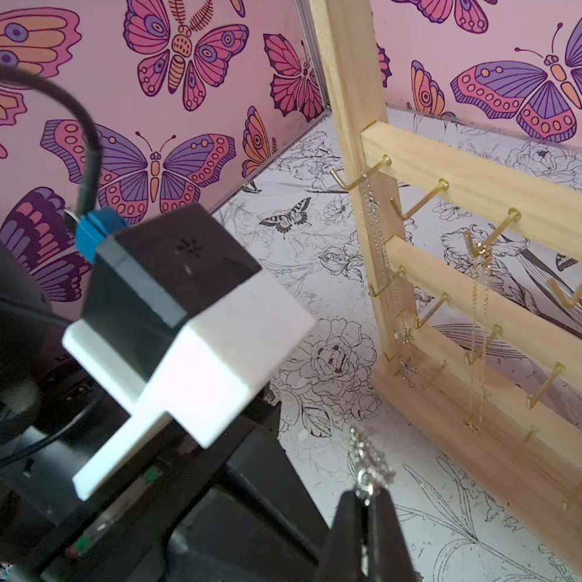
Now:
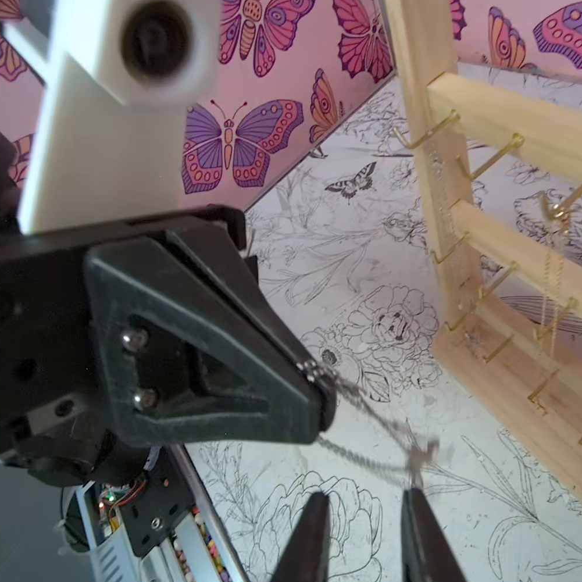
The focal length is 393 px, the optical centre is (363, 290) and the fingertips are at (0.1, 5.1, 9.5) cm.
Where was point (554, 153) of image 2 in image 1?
[475, 197]
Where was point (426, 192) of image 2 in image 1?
[362, 229]
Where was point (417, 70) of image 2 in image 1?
[351, 117]
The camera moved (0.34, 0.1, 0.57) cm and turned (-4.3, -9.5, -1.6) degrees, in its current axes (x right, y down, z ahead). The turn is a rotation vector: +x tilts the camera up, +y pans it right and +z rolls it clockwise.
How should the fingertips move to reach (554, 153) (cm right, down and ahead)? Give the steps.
Same point in image 1: (475, 197)
Lens distortion: small
Without the rotation = (475, 197) rotated by (4.3, 9.5, 1.6) degrees = (556, 162)
Parallax in y = 162 - 153 = 9 px, too small to triangulate
Depth ≈ 17.3 cm
Right of the camera ≈ 8.4 cm
Down from the camera ≈ -5.6 cm
From the fingertips = (right, down, depth) - fingertips = (8.4, -5.6, 17.3) - (0.1, 5.1, 9.5) = (8.3, -10.7, 7.8) cm
Between the fingers? no
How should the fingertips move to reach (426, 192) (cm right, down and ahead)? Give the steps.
Same point in image 1: (362, 229)
Lens distortion: small
Without the rotation = (362, 229) rotated by (4.3, 9.5, 1.6) degrees = (430, 198)
Parallax in y = 198 - 192 = 6 px, too small to triangulate
Depth ≈ 26.3 cm
Right of the camera ≈ 4.2 cm
Down from the camera ≈ -6.1 cm
From the fingertips = (right, down, depth) - fingertips = (4.2, -6.1, 26.3) - (0.1, 5.1, 9.5) = (4.1, -11.2, 16.8) cm
Between the fingers? no
